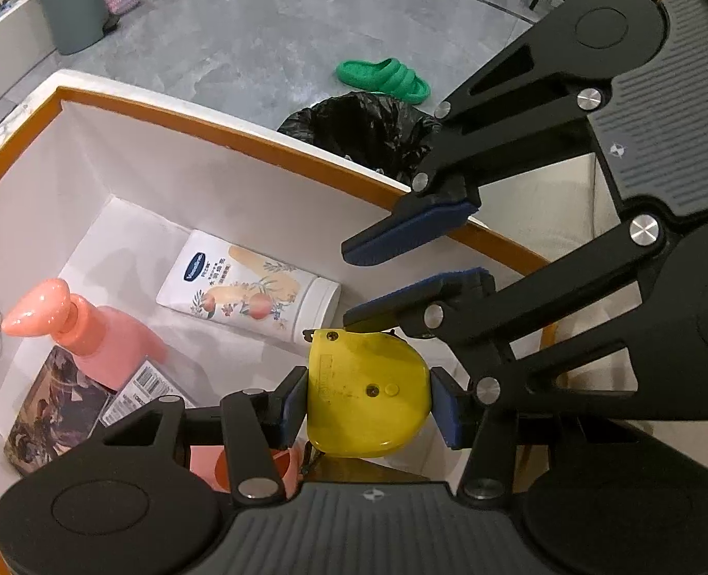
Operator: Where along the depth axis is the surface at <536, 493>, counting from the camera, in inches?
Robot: approximately 2.1 inches
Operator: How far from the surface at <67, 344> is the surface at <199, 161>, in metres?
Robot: approximately 0.114 metres
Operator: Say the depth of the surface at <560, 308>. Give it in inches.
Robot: approximately 3.2 inches
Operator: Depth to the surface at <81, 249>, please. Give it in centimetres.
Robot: approximately 20.4 centimetres
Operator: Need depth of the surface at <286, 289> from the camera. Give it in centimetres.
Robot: approximately 20.8 centimetres
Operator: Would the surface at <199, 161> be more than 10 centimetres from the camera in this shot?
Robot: yes
